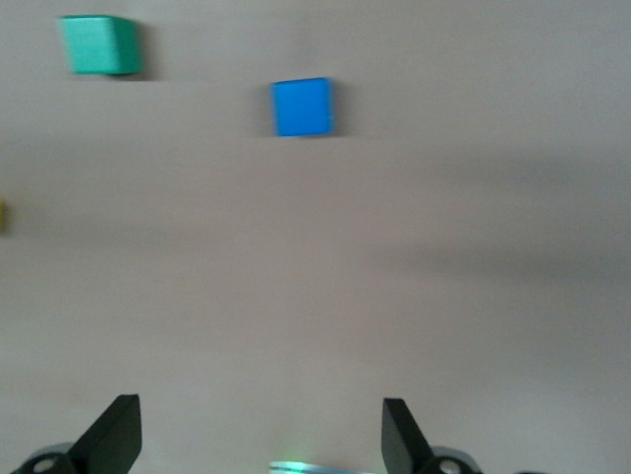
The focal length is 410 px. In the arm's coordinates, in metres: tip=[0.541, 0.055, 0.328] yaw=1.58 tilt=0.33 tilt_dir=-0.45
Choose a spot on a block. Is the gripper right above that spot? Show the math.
Block: pixel (100, 42)
Where the gripper would land: (323, 195)
Error right in the picture ≈ -0.205 m
Error up in the picture ≈ 0.153 m
Picture right, in the arm's axes = (cos(yaw), sin(yaw)) = (cos(1.58), sin(1.58)) = (-0.009, 1.000)
Picture up, in the arm's axes = (-sin(yaw), cos(yaw)) = (-1.000, -0.009)
Move = error right · picture right + error up · picture up = -0.205 · (-0.009, 1.000) + 0.153 · (-1.000, -0.009) = (-0.151, -0.206) m
Target = tip + move = (0.541, 0.055) + (-0.151, -0.206) = (0.390, -0.151) m
Distance to move = √((-0.151)² + (-0.206)²) = 0.255 m
Lined up (within 0.02 m)? 0.255 ≥ 0.02, so no
